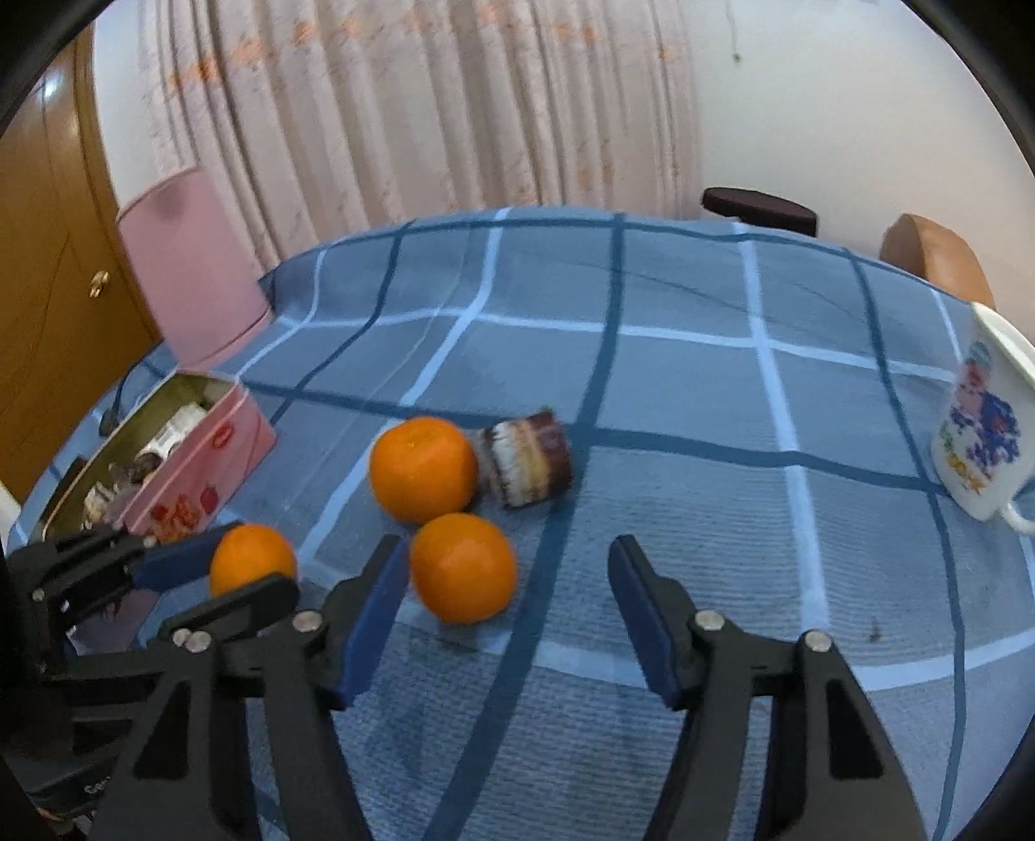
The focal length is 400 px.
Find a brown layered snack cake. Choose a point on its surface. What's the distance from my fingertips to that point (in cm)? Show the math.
Where the fingertips would meet: pixel (508, 552), depth ≈ 12.9 cm
Brown layered snack cake: pixel (526, 453), depth ≈ 14.8 cm
Ahead = object depth − fingertip depth = 14.8 − 12.9 = 1.9 cm
Right of the fingertips ≈ 0.7 cm
Down from the fingertips ≈ -3.2 cm
Straight-line distance = √(ahead² + right² + down²) = √(1.9² + 0.7² + (-3.2)²) = 3.8 cm
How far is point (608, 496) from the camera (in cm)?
16.3
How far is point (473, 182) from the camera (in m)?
1.110
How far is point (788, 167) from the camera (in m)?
1.363
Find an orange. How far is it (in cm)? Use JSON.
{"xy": [461, 559], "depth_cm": 12.1}
